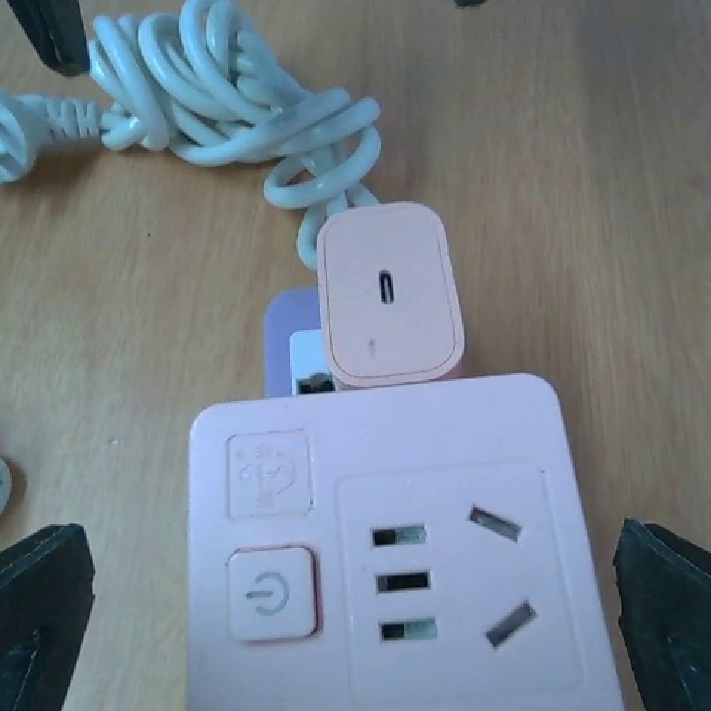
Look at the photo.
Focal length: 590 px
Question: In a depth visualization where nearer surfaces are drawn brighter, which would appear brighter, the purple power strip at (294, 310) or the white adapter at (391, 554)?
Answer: the white adapter

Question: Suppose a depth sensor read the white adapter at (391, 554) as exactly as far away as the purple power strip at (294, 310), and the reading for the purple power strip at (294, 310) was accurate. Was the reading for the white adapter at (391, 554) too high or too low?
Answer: too high

